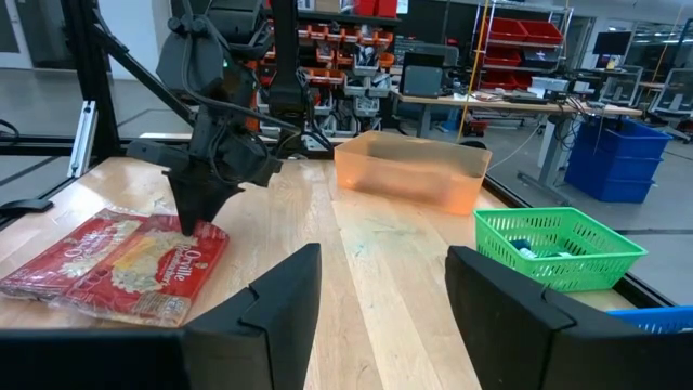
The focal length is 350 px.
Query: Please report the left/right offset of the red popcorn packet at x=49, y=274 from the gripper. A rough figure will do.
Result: left by 31 cm
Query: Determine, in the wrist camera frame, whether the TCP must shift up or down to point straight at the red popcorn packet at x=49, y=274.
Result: down
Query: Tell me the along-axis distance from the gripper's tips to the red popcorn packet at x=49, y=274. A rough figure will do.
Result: 20 cm
